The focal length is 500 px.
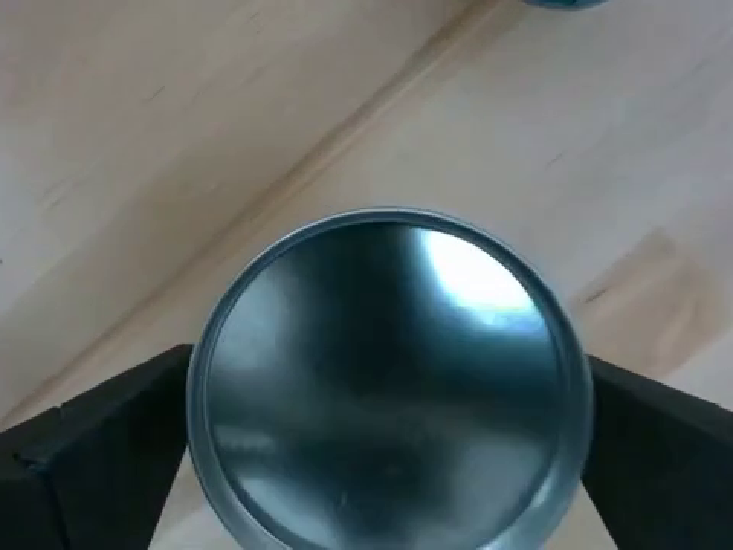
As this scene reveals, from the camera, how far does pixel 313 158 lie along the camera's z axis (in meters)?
0.18

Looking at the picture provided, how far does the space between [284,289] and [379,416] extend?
0.03 m

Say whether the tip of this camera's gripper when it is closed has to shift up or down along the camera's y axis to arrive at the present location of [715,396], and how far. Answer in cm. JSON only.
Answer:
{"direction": "down", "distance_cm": 2.4}

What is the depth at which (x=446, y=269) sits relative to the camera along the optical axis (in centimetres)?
8.7

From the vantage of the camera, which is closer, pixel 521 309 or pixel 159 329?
pixel 521 309

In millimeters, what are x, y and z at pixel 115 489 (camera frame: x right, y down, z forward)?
(-37, 32, 69)

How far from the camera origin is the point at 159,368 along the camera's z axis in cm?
8.7

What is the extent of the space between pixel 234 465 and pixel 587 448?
0.207ft

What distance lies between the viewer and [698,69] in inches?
7.16

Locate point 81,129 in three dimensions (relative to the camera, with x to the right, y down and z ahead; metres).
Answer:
(-0.104, -0.053, 0.172)

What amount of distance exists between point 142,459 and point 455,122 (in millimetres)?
148

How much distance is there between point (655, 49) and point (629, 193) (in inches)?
1.99

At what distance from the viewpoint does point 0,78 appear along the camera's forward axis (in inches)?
6.68

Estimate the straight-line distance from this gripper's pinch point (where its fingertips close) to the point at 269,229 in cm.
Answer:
8.5

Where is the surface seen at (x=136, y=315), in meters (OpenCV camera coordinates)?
(-0.085, 0.015, 0.176)

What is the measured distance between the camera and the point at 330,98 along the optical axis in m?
0.18

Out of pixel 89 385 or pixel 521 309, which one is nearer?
pixel 521 309

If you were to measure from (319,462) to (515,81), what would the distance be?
0.15 meters

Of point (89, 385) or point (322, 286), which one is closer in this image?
point (322, 286)

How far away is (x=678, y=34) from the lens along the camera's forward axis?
0.18m

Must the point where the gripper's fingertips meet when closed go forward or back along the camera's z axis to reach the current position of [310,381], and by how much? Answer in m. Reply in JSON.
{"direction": "back", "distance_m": 0.024}

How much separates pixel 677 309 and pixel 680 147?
0.189ft

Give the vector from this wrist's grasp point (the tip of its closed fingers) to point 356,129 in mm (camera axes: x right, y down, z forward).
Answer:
(-5, -72, 67)

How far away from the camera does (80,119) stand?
0.17 metres

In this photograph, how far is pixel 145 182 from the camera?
17.4 cm
